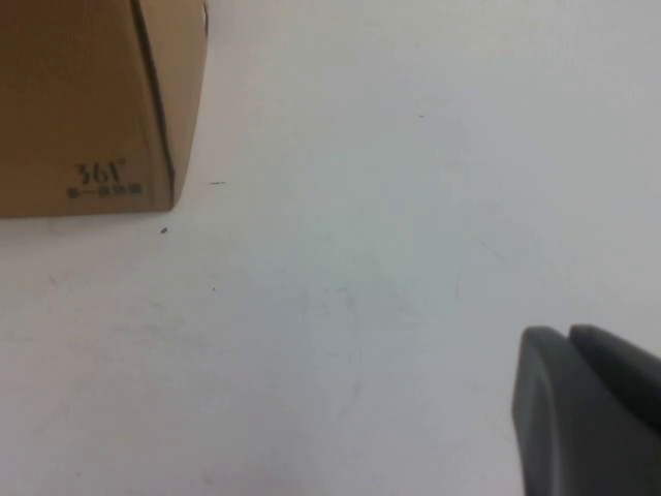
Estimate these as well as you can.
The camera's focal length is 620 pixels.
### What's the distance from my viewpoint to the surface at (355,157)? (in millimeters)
Close to 375 millimeters.

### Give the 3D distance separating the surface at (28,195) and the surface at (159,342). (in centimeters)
Estimated: 11 centimeters.

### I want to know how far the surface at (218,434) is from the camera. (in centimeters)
Maybe 24 centimeters.

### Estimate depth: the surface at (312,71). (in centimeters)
45 centimeters, roughly.

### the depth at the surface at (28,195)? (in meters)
It's roughly 0.32 meters from the lens.

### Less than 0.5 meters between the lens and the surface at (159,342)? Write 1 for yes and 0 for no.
1

